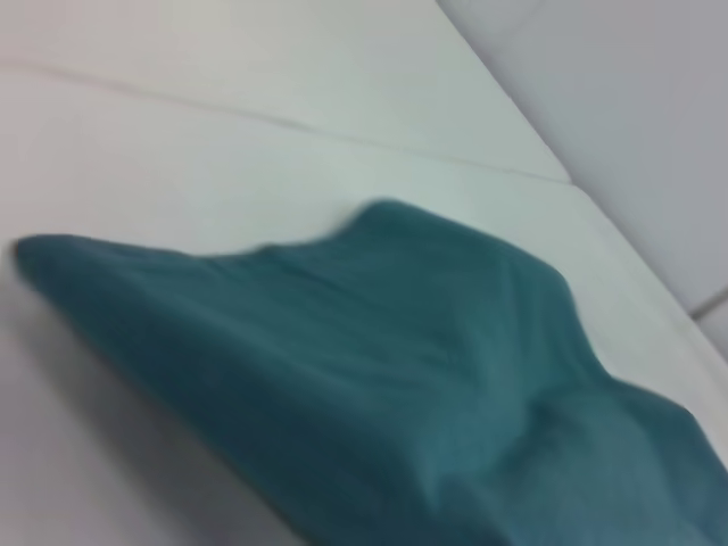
From the camera's point of view, which is nearer: point (307, 167) or point (485, 107)?
Answer:
point (307, 167)
Can you tell me whether point (178, 35) or point (725, 167) is closer to the camera?
Answer:
point (178, 35)
Work out how far point (703, 44) is from the camera's viewpoint. [mm]
Answer:
708
Tell me the distance from the viewpoint to point (572, 125). [mm]
Answer:
806
